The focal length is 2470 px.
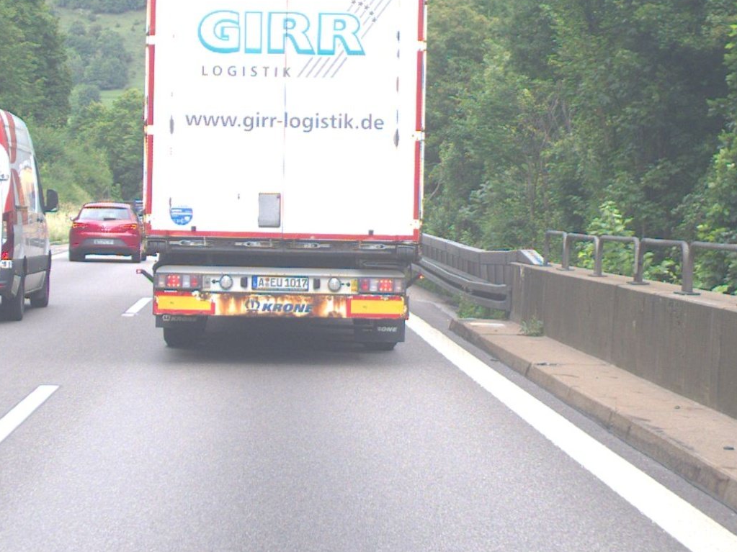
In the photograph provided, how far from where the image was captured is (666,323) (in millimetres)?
19885

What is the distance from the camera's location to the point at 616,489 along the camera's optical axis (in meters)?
13.3

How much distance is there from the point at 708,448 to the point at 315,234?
8.03m

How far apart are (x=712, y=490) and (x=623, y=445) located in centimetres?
230

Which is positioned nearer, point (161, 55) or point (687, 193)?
point (161, 55)

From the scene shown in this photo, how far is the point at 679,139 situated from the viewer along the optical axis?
4891cm

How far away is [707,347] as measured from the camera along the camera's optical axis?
1783 centimetres

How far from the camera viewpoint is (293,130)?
21.7m

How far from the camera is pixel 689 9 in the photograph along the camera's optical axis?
46.2m

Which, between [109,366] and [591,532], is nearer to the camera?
[591,532]

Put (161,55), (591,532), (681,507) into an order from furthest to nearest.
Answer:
1. (161,55)
2. (681,507)
3. (591,532)

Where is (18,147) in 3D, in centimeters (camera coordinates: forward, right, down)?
(2793, -398, -145)

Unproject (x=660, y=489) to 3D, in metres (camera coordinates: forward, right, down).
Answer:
(13.30, 1.56, 1.14)

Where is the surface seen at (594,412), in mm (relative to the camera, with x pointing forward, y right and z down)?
(18014, 1644, 986)

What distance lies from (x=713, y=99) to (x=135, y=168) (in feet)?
88.3

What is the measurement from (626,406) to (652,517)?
5009 mm

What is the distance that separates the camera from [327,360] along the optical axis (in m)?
23.3

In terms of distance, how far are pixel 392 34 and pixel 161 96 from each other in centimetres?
211

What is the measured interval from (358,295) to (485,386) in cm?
204

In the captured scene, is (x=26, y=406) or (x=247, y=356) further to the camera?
(x=247, y=356)

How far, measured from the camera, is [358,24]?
71.1 ft

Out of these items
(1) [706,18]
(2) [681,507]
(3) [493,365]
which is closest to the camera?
(2) [681,507]

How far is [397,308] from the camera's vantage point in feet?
72.1
